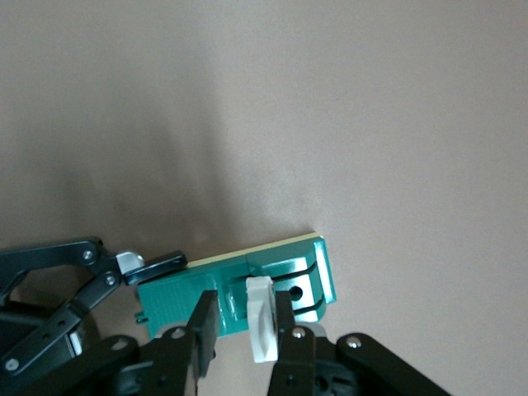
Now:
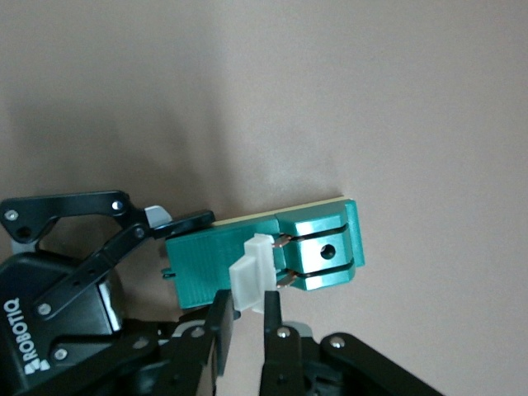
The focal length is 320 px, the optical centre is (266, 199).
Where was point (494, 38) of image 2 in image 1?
[452, 76]
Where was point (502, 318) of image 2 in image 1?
[478, 344]
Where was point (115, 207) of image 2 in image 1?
[85, 257]
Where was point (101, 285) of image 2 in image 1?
[73, 335]
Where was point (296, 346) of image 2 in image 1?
on the gripper
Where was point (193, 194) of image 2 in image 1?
[167, 235]
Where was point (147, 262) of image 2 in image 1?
[122, 305]
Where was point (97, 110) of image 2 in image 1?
[71, 157]
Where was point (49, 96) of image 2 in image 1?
[23, 146]
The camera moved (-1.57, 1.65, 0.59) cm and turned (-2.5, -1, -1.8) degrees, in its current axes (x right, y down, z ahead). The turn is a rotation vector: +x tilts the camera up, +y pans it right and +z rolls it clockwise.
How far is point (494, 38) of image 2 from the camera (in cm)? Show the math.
Match in image 1: (452, 76)
Lens distortion: small
Corrected for the turn = (452, 76) rotated by (2.5, 1, 1.8) degrees = (467, 64)
Disparity in x = 467 − 494 = -27 px
Pixels from centre = 467 − 266 = 201 px
Depth = (focal length × move right − pixels from centre × move ahead) ÷ disparity = (320 × (-1.57) − 201 × 0.59) ÷ (-27) = (-502.4 − 118.59) ÷ (-27) = -620.99 ÷ (-27) = 23.0 cm
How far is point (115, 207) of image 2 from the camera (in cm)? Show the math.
Match in image 1: (85, 257)
Lens distortion: small
Corrected for the turn = (85, 257) rotated by (2.5, 1, 1.8) degrees = (92, 237)
Disparity in y = 237 − 207 = 30 px
Pixels from centre = 237 − 199 = 38 px
Depth = (focal length × move down − pixels from centre × move ahead) ÷ disparity = (320 × 1.65 − 38 × 0.59) ÷ 30 = (528 − 22.42) ÷ 30 = 505.58 ÷ 30 = 16.9 cm
